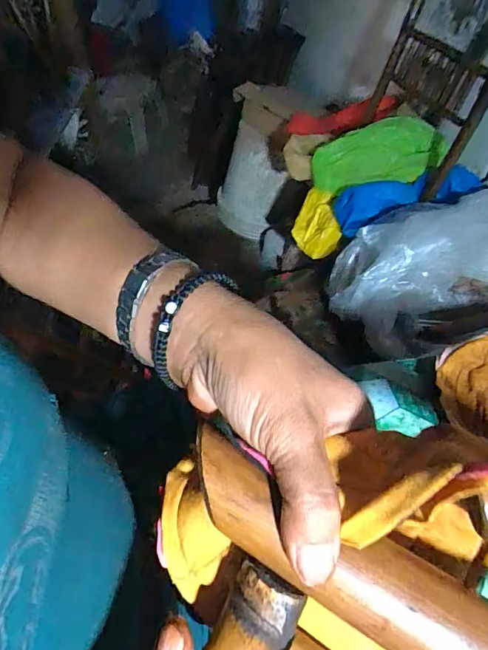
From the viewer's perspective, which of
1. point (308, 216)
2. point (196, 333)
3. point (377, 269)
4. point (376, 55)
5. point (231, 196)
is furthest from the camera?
point (231, 196)

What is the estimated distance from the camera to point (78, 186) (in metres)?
0.30

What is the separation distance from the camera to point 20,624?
0.535 feet

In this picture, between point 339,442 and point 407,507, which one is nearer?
point 407,507

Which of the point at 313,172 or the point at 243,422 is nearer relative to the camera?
the point at 243,422

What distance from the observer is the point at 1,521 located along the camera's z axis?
6.48 inches

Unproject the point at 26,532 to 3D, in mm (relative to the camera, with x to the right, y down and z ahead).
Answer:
(-88, 84, 173)

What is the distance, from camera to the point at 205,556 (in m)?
0.20

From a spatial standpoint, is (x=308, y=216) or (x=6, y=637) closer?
(x=6, y=637)

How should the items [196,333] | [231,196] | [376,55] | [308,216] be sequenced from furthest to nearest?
[231,196] → [376,55] → [308,216] → [196,333]

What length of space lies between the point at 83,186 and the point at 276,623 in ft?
0.91

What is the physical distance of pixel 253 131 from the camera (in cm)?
123.0

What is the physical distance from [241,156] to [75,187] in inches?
42.58

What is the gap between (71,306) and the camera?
28.4 centimetres

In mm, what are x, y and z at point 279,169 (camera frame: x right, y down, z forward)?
(101, -448, 1233)

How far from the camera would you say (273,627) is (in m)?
0.17

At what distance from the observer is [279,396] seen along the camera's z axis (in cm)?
17.1

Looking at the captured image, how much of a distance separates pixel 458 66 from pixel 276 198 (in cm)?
60.3

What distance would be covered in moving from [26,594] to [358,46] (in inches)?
53.70

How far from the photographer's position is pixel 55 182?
0.963 ft

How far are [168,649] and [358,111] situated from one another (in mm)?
1082

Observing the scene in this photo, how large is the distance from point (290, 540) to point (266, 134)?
3.986ft

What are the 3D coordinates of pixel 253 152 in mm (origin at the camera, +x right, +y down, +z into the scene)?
(29, -508, 1258)
